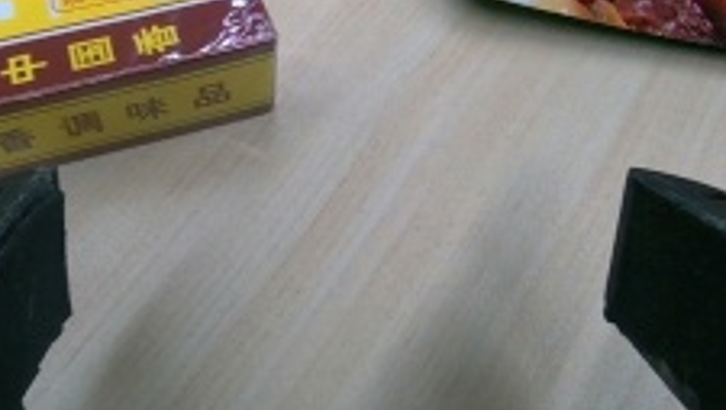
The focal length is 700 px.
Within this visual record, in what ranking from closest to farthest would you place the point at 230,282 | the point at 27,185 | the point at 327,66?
1. the point at 27,185
2. the point at 230,282
3. the point at 327,66

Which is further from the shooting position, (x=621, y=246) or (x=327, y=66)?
(x=327, y=66)

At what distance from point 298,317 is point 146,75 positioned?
49 mm

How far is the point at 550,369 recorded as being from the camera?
12.5 cm

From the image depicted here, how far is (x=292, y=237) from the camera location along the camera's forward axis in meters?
0.128

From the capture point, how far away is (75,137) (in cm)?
12.0

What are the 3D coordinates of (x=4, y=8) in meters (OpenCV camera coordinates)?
(-0.060, -0.033, 0.110)

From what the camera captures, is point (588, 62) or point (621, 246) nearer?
point (621, 246)

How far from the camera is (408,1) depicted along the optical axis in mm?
154

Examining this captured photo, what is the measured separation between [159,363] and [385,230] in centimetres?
4.7

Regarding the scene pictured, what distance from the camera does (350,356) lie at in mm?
121

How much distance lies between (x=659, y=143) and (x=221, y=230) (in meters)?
0.089

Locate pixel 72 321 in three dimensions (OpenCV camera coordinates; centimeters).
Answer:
(-5.0, 2.0, 11.7)

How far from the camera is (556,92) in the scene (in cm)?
14.9

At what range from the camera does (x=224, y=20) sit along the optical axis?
11.6cm

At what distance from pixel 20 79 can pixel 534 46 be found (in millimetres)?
103

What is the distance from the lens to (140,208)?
12.6 centimetres

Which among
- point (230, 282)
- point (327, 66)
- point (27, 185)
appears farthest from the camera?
point (327, 66)

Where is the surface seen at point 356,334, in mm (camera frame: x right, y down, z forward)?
(-2, 22, 123)

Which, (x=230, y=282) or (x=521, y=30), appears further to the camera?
(x=521, y=30)

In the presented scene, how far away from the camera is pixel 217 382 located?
0.116 meters

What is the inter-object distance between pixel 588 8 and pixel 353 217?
67 millimetres

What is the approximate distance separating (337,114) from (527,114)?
0.127 ft
